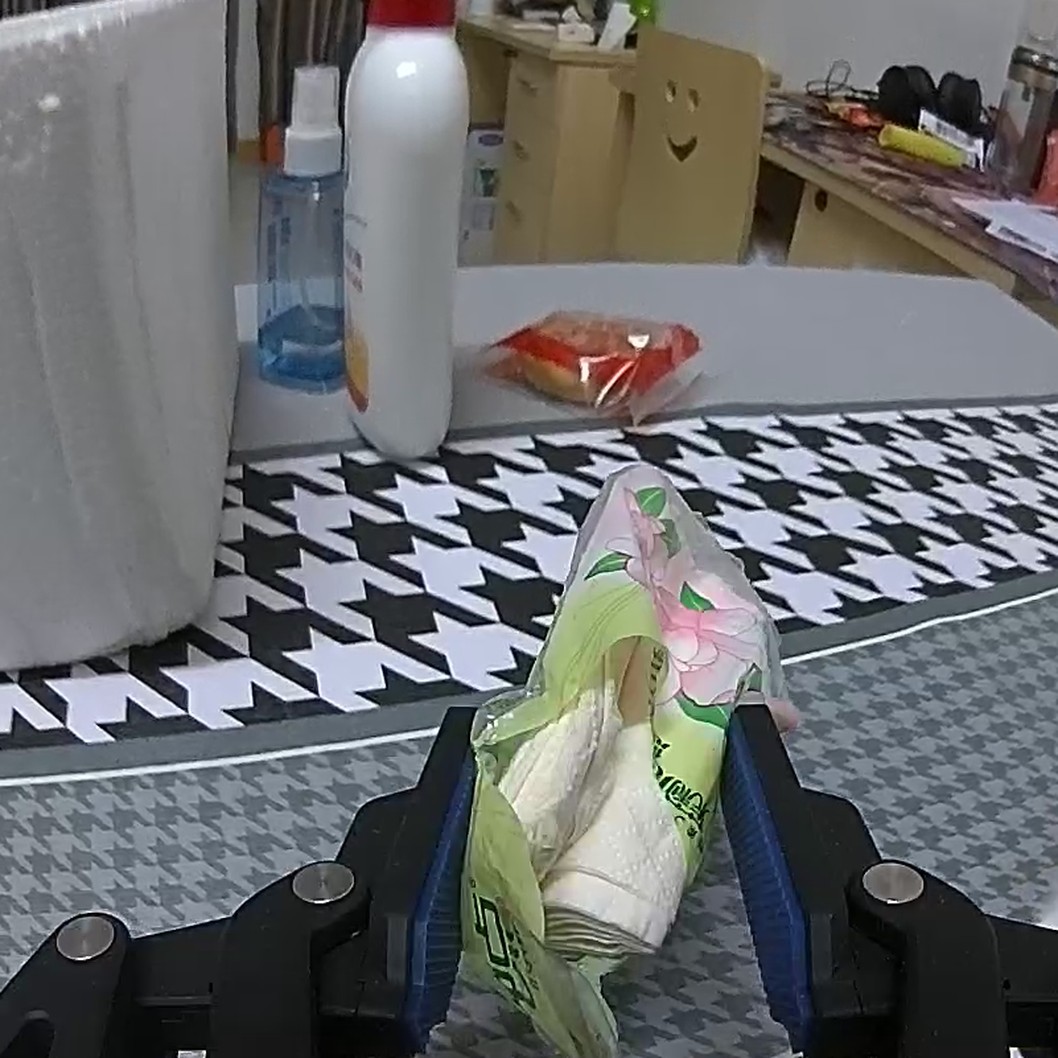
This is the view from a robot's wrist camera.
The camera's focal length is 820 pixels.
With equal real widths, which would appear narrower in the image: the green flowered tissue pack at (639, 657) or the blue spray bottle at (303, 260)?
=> The blue spray bottle
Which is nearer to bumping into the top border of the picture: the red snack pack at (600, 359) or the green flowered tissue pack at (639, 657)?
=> The red snack pack
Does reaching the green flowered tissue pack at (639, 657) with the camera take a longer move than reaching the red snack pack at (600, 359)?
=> No
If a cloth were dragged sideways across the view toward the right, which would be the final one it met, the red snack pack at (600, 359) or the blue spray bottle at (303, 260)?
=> The red snack pack
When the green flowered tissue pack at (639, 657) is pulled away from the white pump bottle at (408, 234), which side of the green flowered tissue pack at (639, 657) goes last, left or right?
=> Left
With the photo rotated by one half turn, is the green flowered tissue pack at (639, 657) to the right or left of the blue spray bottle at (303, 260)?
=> Left
